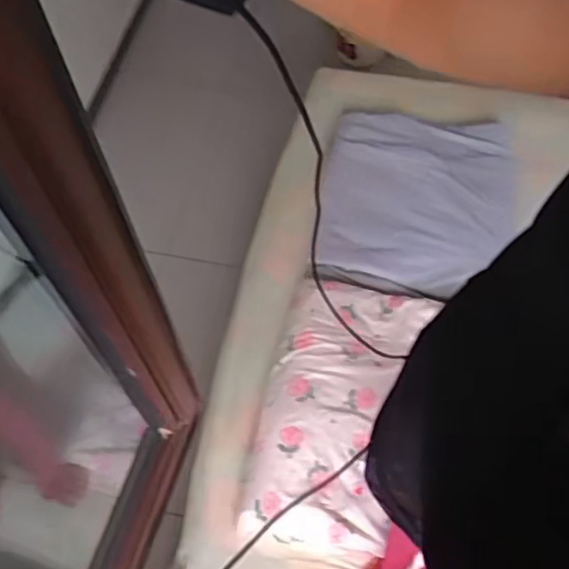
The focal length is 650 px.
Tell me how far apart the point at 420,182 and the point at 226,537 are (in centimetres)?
96.6

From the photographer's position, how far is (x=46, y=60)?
369mm

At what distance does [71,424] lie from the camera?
127.1 centimetres

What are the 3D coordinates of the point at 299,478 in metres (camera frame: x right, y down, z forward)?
(0.028, 0.368, 1.207)

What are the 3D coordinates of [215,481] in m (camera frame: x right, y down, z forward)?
(-0.142, 0.409, 1.320)

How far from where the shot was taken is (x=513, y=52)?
32.3 cm

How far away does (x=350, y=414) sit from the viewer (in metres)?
1.27

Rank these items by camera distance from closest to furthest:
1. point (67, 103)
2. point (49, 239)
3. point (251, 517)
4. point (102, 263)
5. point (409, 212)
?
point (67, 103)
point (49, 239)
point (102, 263)
point (251, 517)
point (409, 212)

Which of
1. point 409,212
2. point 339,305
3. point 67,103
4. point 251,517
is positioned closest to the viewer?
point 67,103

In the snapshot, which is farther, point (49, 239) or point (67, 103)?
point (49, 239)

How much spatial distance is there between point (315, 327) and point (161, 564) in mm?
668

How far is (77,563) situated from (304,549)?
1.494 ft

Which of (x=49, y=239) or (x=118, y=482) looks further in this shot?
(x=118, y=482)

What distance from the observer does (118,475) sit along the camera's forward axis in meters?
1.26

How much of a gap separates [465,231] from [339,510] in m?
0.73

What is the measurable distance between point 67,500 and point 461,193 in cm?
115.3

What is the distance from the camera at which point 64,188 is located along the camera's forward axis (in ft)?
1.46

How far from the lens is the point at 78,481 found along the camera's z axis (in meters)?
1.33

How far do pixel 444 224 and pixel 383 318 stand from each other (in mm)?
331

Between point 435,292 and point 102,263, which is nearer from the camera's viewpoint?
point 102,263

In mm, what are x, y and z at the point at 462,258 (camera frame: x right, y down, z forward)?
(408, -58, 1480)

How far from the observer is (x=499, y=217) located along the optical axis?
154.3 centimetres

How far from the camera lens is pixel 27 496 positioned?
1.33 meters
